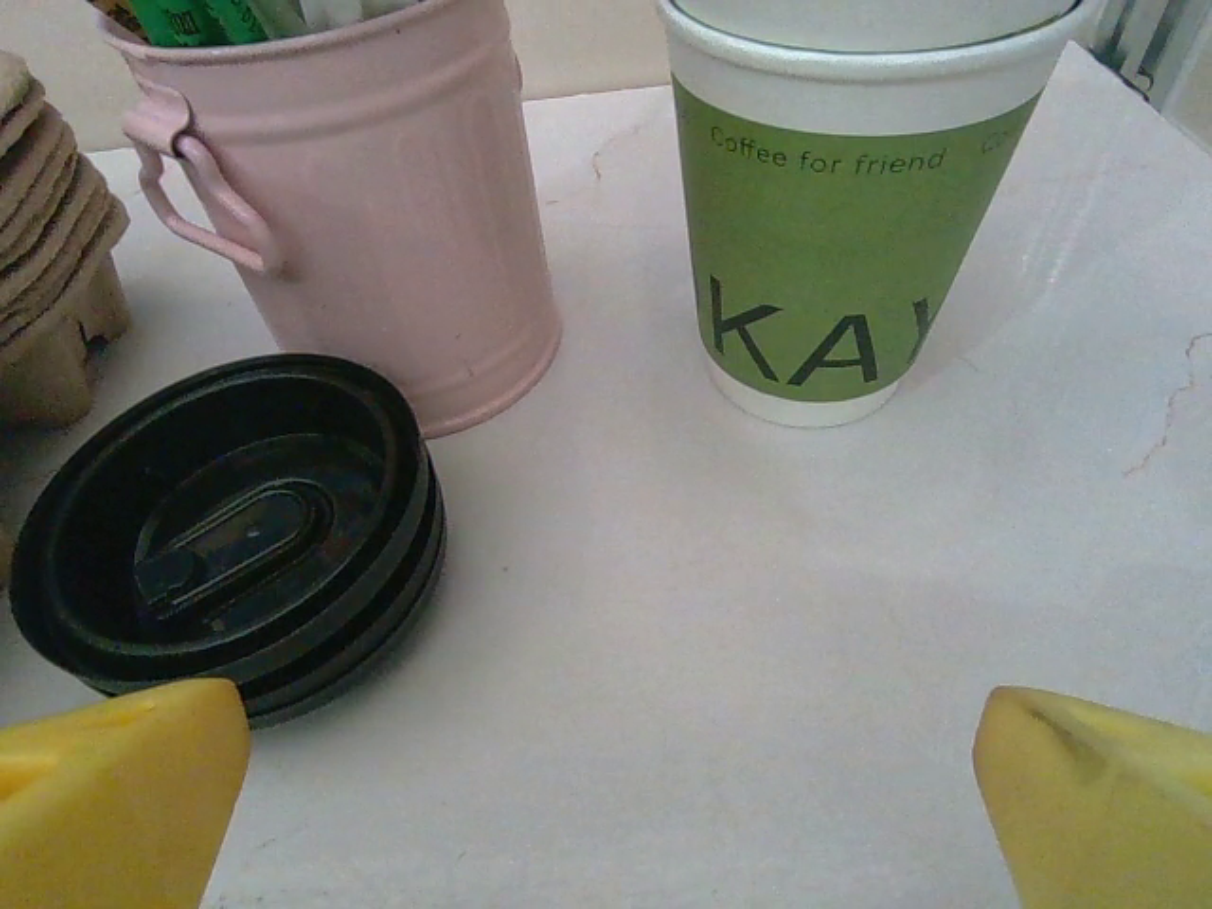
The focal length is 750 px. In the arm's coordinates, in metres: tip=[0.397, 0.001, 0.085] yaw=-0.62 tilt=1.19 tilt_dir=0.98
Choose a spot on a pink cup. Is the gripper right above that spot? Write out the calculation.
Pink cup: at (355, 160)
Going straight down, the gripper lands at: (639, 862)
Offset right in the picture ≈ -0.055 m
Offset up in the picture ≈ 0.118 m
Picture right, in the arm's axes = (cos(yaw), sin(yaw)) = (cos(-0.62), sin(-0.62)) = (0.814, -0.581)
Picture up, in the arm's axes = (-sin(yaw), cos(yaw)) = (0.581, 0.814)
Move = offset right × picture right + offset up × picture up = -0.055 × (0.814, -0.581) + 0.118 × (0.581, 0.814) = (0.024, 0.128) m
Target = tip + move = (0.397, 0.001) + (0.024, 0.128) = (0.421, 0.129) m
Distance to move = √(0.024² + 0.128²) = 0.130 m
Lined up (within 0.02 m)? 0.130 ≥ 0.02, so no
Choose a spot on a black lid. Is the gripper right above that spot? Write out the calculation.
Black lid: at (247, 531)
Going straight down, the gripper lands at: (639, 862)
Offset right in the picture ≈ -0.093 m
Offset up in the picture ≈ 0.068 m
Picture right, in the arm's axes = (cos(yaw), sin(yaw)) = (cos(-0.62), sin(-0.62)) = (0.814, -0.581)
Picture up, in the arm's axes = (-sin(yaw), cos(yaw)) = (0.581, 0.814)
Move = offset right × picture right + offset up × picture up = -0.093 × (0.814, -0.581) + 0.068 × (0.581, 0.814) = (-0.036, 0.109) m
Target = tip + move = (0.397, 0.001) + (-0.036, 0.109) = (0.361, 0.110) m
Distance to move = √((-0.036)² + 0.109²) = 0.115 m
Lined up (within 0.02 m)? 0.115 ≥ 0.02, so no
